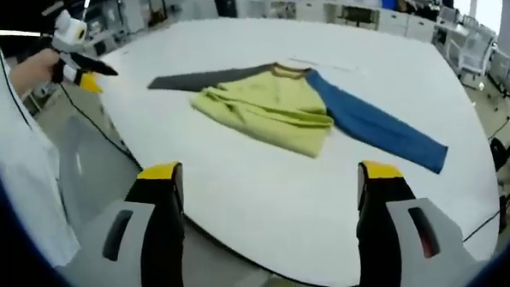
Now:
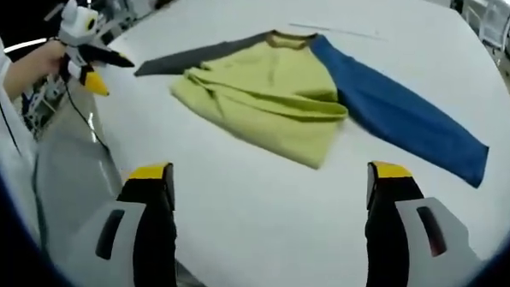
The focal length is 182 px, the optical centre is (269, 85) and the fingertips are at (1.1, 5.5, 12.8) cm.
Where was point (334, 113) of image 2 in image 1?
[323, 122]
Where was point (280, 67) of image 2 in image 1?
[282, 91]
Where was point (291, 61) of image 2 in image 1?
[290, 87]
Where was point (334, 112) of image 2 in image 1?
[323, 122]
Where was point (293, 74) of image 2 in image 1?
[294, 97]
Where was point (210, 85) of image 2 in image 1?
[229, 101]
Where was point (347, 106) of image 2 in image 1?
[333, 118]
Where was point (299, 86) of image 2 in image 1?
[298, 104]
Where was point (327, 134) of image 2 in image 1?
[319, 135]
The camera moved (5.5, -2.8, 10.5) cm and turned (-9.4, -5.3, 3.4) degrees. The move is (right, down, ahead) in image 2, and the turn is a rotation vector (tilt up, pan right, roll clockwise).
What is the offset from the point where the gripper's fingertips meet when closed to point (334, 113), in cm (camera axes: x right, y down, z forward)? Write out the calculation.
In image 1: (323, 122)
Lens distortion: too large to triangulate
Estimated depth ≈ 23.7 cm
Right of the camera ≈ 8.9 cm
Down from the camera ≈ 3.8 cm
From the fingertips = (right, down, depth) - fingertips = (8.9, 3.8, 23.7) - (1.1, 5.5, 12.8) = (7.8, -1.7, 10.9) cm
Between the fingers? no
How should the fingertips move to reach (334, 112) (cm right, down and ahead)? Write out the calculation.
In image 1: (323, 122)
Lens distortion: small
Corrected for the turn = (323, 122) rotated by (9.4, 5.3, -3.4) degrees = (342, 89)
Shift in y = 89 - 112 = -23 px
Pixels from centre = 89 - 85 = 4 px
Depth = (focal length × move down - pixels from centre × move ahead) / shift = (182 × (-2.8) - 4 × 10.5) / (-23) = (-509.6 - 42) / (-23) = -551.6 / (-23) = 24.0 cm
Right of the camera ≈ 9.0 cm
Down from the camera ≈ 3.8 cm
From the fingertips = (right, down, depth) - fingertips = (9.0, 3.8, 24.0) - (1.1, 5.5, 12.8) = (7.9, -1.7, 11.2) cm
Between the fingers? no
